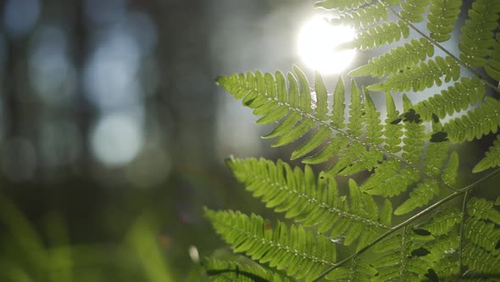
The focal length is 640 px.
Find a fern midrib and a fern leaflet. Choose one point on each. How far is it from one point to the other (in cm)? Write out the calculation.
Fern midrib: pixel (352, 137), depth ~ 29.1 cm
Fern leaflet: pixel (311, 199), depth ~ 27.5 cm
Gap in the image plane ~ 3.4 cm
Depth gap = 29.1 - 27.5 = 1.6 cm
Total distance = sqrt(gap in the image plane**2 + depth gap**2) = sqrt(3.4**2 + 1.6**2) = 3.8 cm
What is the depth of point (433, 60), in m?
0.30
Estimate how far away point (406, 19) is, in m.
0.30
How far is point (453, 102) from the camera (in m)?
0.29
